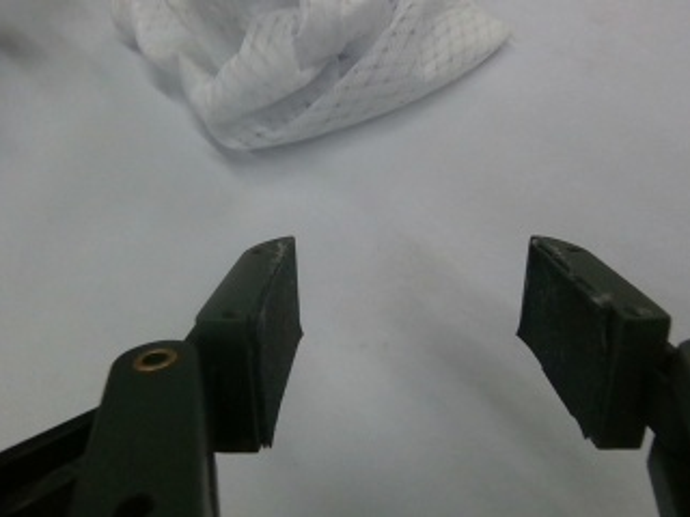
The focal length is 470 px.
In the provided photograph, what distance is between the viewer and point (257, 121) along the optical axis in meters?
0.19

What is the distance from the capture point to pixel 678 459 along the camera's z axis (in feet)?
0.20

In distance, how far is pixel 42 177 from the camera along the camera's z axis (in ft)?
0.74

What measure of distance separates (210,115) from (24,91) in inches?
5.24

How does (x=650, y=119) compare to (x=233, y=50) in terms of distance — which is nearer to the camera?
(x=650, y=119)

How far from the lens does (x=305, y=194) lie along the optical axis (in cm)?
18.8

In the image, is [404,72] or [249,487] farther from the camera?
[404,72]

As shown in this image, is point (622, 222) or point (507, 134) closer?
point (622, 222)

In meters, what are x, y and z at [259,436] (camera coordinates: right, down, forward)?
(-0.013, 0.027, 0.074)

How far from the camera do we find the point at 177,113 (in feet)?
0.74

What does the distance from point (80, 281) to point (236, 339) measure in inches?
5.83

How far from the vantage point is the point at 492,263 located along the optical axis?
0.16 m

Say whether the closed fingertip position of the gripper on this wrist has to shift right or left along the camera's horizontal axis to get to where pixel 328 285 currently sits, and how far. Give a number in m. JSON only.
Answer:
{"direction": "left", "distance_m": 0.024}

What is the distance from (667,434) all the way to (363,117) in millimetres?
161

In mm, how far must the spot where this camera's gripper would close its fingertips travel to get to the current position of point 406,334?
45

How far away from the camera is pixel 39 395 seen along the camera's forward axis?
0.17 m

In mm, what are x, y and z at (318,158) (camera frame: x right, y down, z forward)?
(-11, -41, 196)

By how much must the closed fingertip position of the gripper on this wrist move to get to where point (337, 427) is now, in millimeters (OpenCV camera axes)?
(-21, 45, 32)

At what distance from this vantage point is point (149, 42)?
0.23 metres

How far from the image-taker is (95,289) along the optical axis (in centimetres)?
18.8

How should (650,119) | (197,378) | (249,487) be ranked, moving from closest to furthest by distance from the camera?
(197,378), (249,487), (650,119)

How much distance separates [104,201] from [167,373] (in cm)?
16.6

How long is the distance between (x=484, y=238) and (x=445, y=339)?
3.9cm

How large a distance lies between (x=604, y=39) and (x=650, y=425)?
184 mm

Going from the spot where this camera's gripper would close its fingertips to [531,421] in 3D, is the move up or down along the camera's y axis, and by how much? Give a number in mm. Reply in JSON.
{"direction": "down", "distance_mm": 40}

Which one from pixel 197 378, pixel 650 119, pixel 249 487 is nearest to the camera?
pixel 197 378

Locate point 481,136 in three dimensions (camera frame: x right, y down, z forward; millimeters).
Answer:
(55, -48, 182)
